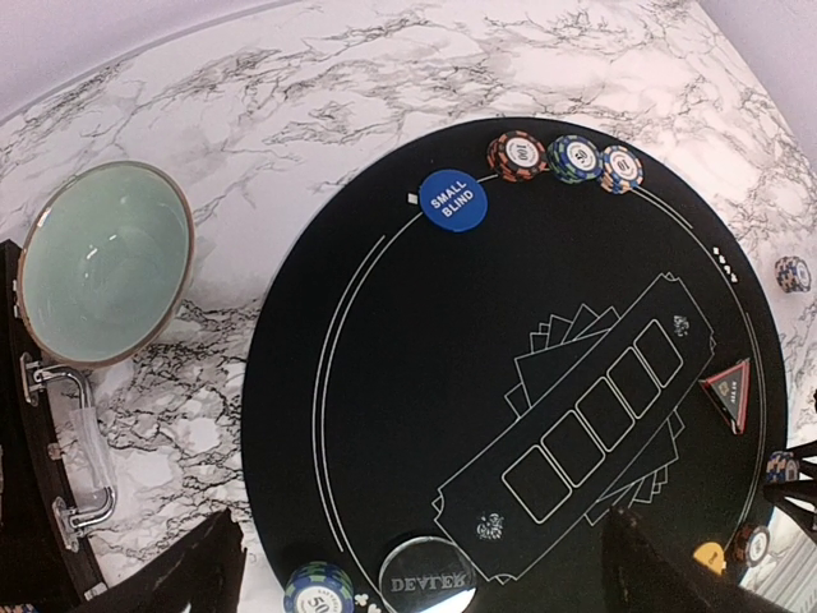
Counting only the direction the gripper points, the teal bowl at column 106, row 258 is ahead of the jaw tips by 15.2 cm.
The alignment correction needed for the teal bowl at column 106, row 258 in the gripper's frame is 19.5 cm to the left and 2.7 cm up.
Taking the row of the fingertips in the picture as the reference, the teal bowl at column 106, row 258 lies above it.
